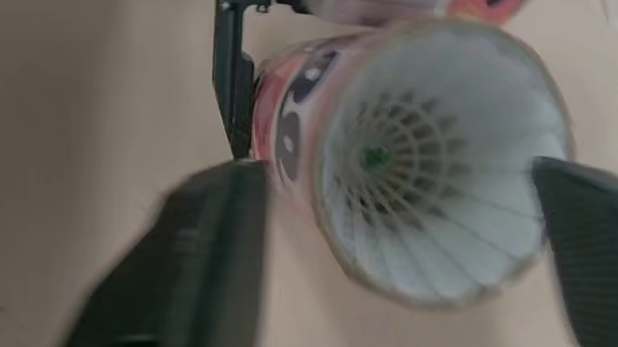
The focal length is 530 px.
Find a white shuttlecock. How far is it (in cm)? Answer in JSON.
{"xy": [438, 127], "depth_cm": 15.3}
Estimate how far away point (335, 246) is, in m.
0.107
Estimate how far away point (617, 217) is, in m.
0.074
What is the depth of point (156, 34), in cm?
26.1
